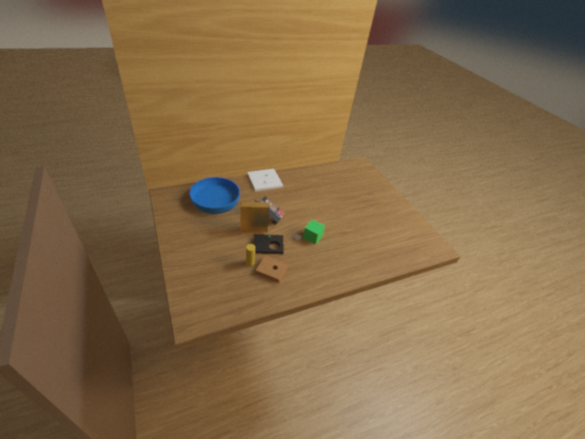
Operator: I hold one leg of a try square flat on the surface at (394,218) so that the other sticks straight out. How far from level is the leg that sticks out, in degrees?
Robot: 90
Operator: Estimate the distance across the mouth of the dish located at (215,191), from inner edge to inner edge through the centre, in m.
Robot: 0.142
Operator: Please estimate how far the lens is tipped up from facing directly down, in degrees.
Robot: 47
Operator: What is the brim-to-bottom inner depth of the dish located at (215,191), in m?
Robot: 0.027
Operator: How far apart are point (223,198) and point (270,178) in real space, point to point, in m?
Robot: 0.179
